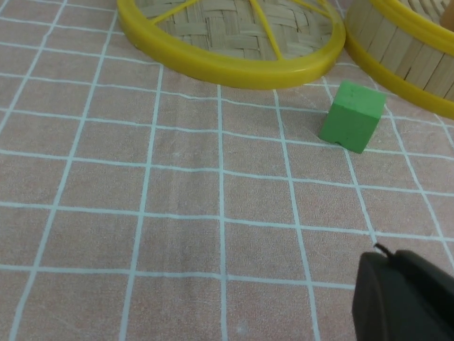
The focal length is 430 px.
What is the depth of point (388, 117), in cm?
38.8
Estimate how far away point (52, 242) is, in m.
0.245
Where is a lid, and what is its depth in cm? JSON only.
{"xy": [222, 67], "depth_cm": 37.4}
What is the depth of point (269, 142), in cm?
33.8
